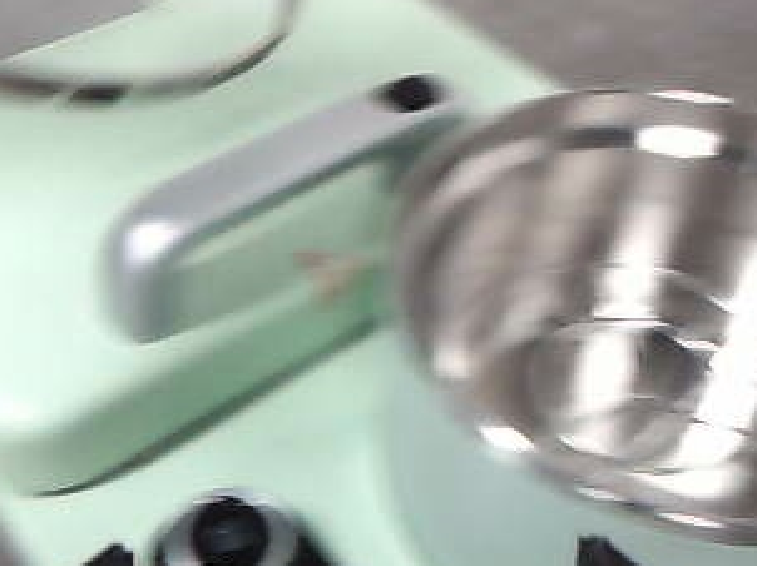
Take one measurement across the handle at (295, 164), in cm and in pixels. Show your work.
True size ≈ 12.4 cm
Opposite edges: (110, 299), (416, 76)
Apparent size = √((416 - 110)² + (299 - 76)²) = 379 px
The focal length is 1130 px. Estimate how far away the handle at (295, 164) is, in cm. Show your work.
Depth = focal length × true size / apparent size = 1130 × 12.4 / 379 = 37.0 cm
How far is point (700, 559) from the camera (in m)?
0.256
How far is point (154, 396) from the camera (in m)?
0.339
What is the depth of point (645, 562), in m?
0.262
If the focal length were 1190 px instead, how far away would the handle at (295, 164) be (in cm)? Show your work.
Depth = focal length × true size / apparent size = 1190 × 12.4 / 379 = 38.9 cm
